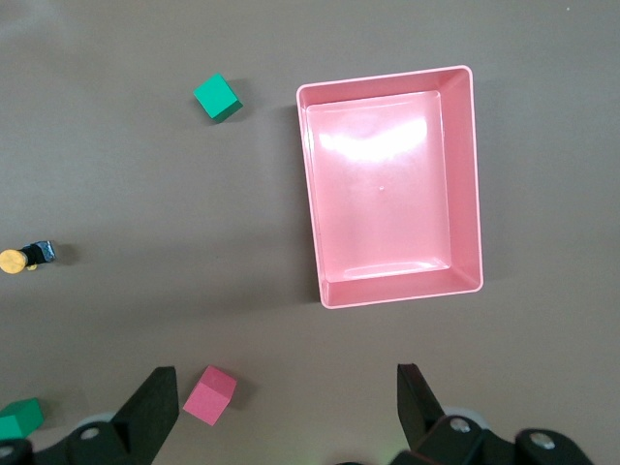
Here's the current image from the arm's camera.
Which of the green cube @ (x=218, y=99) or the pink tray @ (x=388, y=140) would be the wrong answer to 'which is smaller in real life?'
The pink tray
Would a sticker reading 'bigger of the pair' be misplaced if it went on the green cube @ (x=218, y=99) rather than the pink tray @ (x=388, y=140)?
Yes
